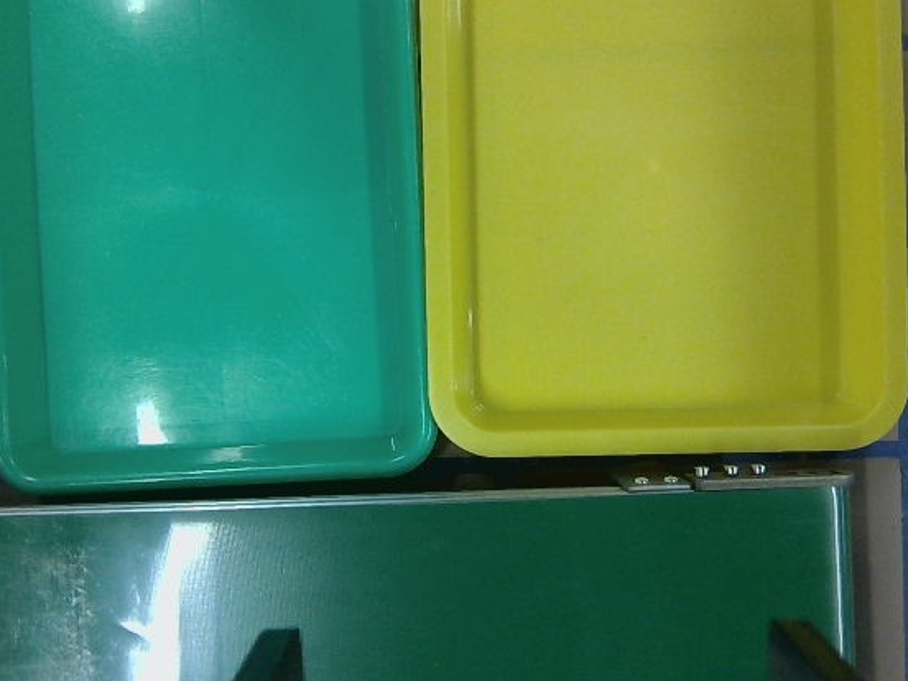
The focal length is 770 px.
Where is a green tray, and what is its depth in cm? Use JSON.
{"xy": [198, 143], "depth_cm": 45.1}
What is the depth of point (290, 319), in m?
0.45
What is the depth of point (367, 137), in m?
0.45
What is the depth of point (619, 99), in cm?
44.7
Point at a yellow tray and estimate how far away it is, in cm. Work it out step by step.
Pixel: (665, 178)
Edges: (427, 214), (904, 206)
Span in pixels = √((904 - 427)² + (214 - 206)²) = 477 px
True span ≈ 26.3 cm
Depth = focal length × true span / span in pixels = 770 × 26.3 / 477 = 42.5 cm
